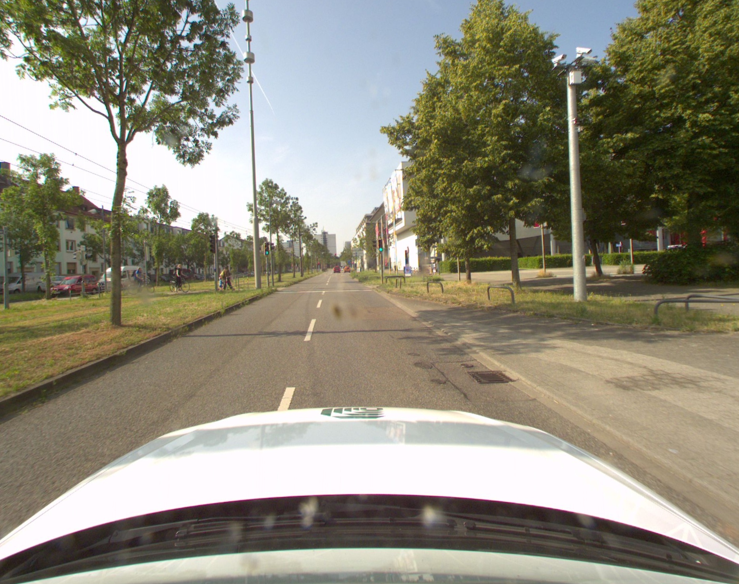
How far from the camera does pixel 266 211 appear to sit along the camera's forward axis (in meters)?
31.3

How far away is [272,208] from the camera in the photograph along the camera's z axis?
31.6 m

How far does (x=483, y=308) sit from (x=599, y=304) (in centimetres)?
289

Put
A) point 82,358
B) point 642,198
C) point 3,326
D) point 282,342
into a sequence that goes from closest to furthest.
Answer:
point 82,358 → point 282,342 → point 3,326 → point 642,198

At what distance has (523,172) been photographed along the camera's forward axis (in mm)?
14416

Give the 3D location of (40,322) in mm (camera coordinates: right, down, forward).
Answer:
(-9930, 911, 10929)

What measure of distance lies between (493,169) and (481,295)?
172 inches

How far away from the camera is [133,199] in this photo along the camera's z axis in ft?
27.4

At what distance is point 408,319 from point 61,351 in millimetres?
7668

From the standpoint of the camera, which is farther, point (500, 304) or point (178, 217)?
point (178, 217)

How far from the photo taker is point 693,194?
1509 cm

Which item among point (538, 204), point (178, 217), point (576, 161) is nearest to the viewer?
point (576, 161)

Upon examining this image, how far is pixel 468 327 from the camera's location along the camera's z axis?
8.86 meters

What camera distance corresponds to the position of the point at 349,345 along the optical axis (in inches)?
290

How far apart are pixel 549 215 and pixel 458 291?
15.3 feet

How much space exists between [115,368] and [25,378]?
1204 millimetres

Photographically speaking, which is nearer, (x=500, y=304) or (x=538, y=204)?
(x=500, y=304)

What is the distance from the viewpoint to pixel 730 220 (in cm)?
1501

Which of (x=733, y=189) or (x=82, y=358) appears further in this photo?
(x=733, y=189)

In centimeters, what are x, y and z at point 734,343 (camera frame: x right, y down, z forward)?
(560, 76, 630)

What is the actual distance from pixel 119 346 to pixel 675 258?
1835 cm

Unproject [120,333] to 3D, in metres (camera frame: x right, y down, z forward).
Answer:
(-5.08, 0.83, 7.51)

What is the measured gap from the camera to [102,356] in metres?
5.96
